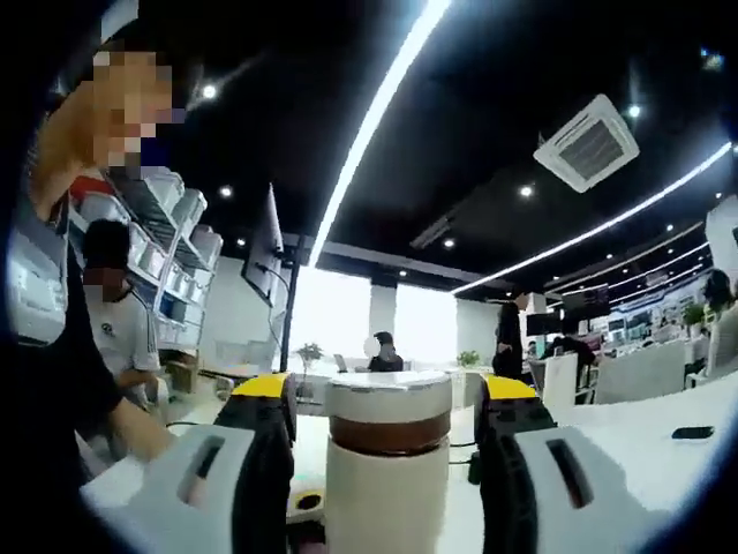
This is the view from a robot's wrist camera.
Input: how far away is the point at (449, 313) from the camera in this shot
[feet] A rough figure will do.
Output: 18 feet
Input: What's the depth to the point at (464, 229), in feet? A rough figure will do.
Output: 11 feet
Input: For the point at (203, 277) and the cup lid at pixel (388, 443), which is farther from the camera?
Output: The point at (203, 277)
Input: Along the viewing direction, how far away is the point at (394, 119), in feet? A rough figure will do.
Output: 6 feet
Input: Is the point at (361, 282) farther from the camera than the point at (362, 238)? (yes/no)
Output: Yes
